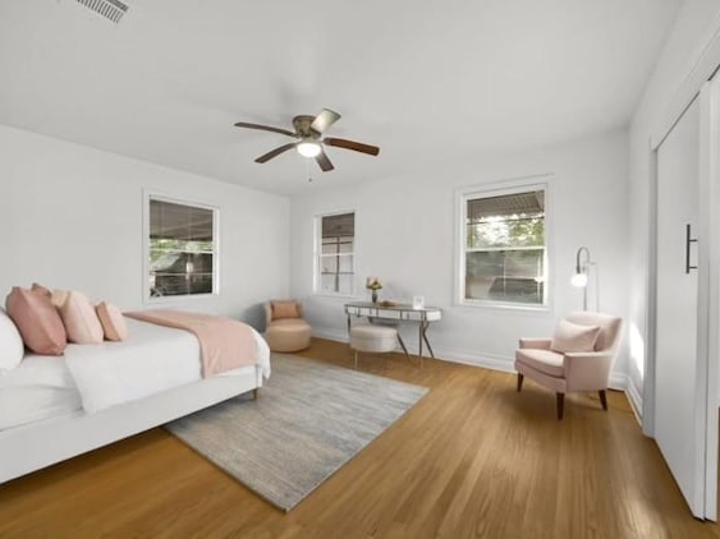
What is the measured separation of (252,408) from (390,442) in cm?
126

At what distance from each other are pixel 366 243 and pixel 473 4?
3.46 m

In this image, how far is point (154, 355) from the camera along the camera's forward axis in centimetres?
216

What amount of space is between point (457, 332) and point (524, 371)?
121cm

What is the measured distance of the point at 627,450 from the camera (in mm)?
2069

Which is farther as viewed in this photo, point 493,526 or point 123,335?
point 123,335

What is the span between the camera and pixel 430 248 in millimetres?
4266

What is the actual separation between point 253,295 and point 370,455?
3936 millimetres

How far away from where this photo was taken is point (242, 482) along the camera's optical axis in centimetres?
178

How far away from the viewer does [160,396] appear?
7.22 ft

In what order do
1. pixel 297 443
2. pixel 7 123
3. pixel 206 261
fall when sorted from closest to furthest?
pixel 297 443, pixel 7 123, pixel 206 261

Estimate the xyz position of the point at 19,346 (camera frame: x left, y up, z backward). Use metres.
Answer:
(1.98, -0.45, -1.80)

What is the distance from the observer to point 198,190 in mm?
4596

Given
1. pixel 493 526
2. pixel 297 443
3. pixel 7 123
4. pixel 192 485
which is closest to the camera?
pixel 493 526

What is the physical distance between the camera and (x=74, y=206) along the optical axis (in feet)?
11.5

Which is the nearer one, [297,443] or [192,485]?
[192,485]

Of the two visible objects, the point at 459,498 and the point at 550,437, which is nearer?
the point at 459,498

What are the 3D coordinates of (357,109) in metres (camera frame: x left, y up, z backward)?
(0.02, 1.42, -2.71)

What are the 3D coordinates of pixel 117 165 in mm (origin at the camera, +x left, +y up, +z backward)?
(2986, 1283, -3800)

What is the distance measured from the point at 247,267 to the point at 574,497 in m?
4.94

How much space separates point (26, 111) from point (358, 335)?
12.7ft

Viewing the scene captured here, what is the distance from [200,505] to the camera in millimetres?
1629

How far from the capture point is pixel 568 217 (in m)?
3.35
